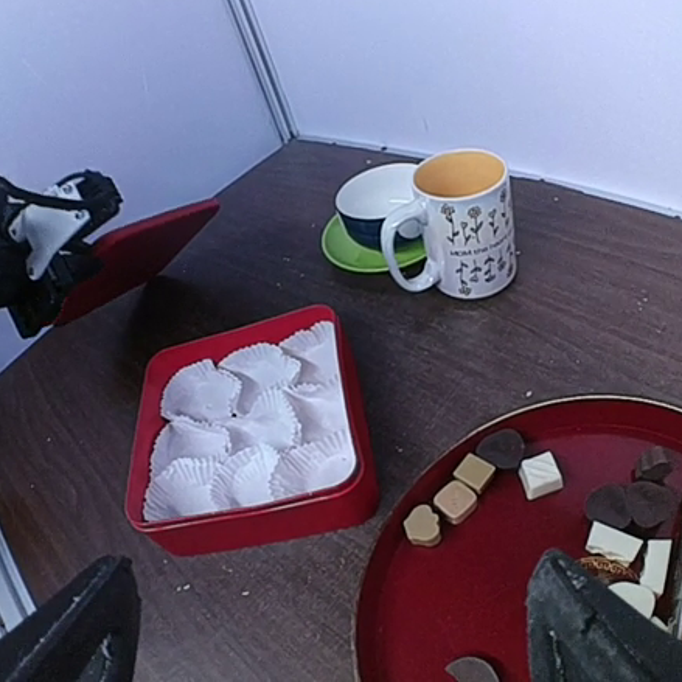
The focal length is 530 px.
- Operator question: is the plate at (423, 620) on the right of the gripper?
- yes
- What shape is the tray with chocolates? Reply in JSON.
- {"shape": "round"}
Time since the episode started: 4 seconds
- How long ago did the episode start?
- The episode started 4 seconds ago.
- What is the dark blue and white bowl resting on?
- The bowl is resting on a green saucer.
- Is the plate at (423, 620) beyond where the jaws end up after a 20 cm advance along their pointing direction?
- no
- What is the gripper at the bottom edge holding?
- Nothing visible
